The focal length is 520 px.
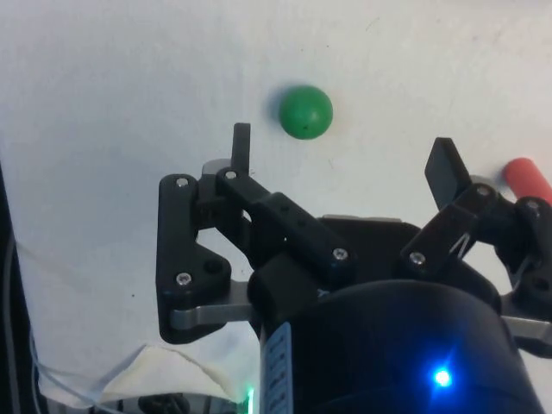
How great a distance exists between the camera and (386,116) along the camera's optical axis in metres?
0.45

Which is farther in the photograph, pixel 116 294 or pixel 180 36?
pixel 116 294

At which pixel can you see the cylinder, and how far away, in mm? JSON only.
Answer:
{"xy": [527, 179], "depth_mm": 460}

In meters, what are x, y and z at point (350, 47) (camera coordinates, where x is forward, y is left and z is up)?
(0.417, -0.058, 0.133)

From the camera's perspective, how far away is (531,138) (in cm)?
46.7

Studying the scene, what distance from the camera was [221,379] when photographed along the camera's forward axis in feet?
2.27

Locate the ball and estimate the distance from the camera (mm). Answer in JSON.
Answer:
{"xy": [305, 111], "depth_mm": 410}

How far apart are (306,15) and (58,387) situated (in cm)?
59.1

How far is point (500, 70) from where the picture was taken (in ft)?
1.40

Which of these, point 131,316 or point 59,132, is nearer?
point 59,132

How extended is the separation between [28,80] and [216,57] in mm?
158

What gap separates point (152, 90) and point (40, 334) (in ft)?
1.21

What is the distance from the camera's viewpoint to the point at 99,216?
1.726 feet

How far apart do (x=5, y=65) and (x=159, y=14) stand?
0.14 meters

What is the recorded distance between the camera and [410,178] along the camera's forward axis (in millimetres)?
494

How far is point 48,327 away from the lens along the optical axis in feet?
2.08

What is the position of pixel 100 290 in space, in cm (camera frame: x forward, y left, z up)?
(59.3, 19.9, -8.3)

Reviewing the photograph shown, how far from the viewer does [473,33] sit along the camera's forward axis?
408 mm

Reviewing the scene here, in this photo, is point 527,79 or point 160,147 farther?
point 160,147
